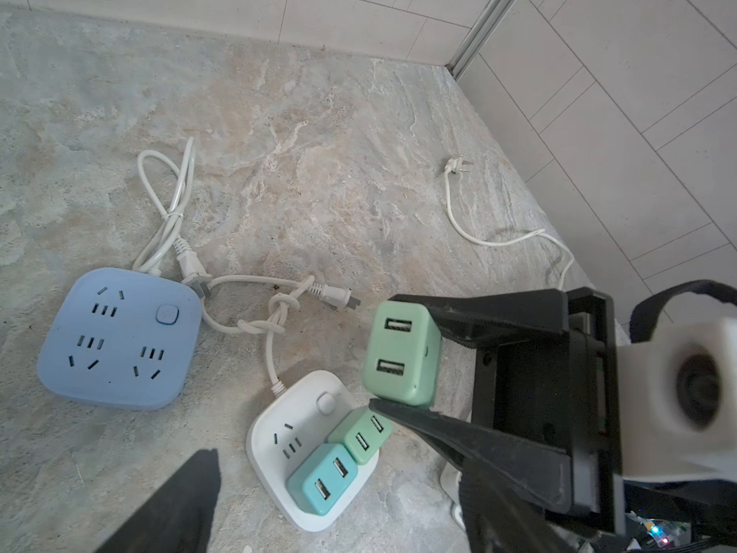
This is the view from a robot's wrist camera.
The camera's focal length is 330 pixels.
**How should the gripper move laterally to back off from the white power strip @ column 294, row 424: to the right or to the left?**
right

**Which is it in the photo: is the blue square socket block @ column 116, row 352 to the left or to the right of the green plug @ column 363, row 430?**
left

